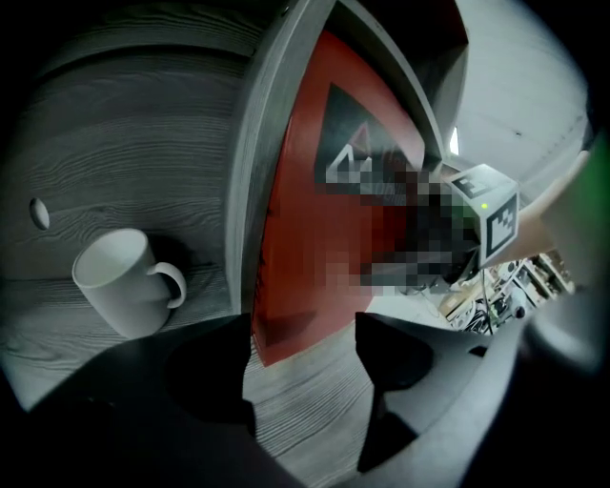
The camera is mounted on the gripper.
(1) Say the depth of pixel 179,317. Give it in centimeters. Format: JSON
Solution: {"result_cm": 13.3}
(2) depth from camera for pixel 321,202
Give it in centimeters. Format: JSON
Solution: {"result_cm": 7.1}
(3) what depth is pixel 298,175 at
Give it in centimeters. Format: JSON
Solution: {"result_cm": 6.0}
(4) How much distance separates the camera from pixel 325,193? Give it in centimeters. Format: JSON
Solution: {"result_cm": 7.0}
